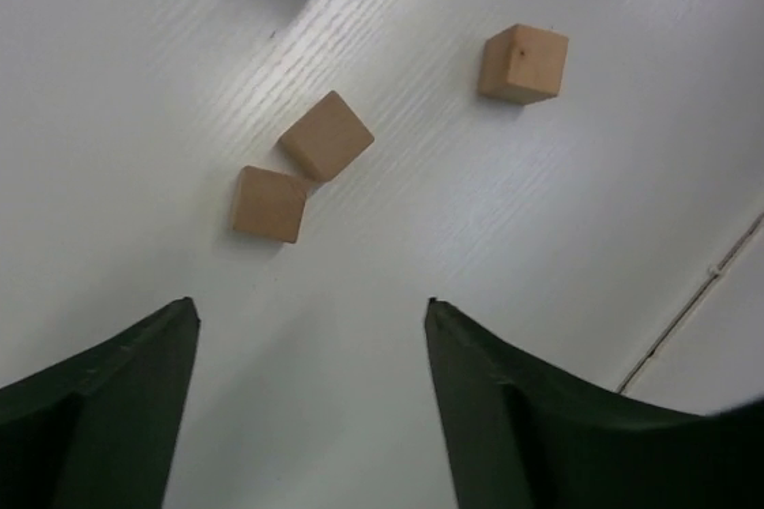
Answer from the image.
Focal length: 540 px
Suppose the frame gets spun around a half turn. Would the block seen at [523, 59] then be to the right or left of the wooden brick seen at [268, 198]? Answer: Left
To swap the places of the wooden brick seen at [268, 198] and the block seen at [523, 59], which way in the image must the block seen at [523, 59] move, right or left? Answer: Left
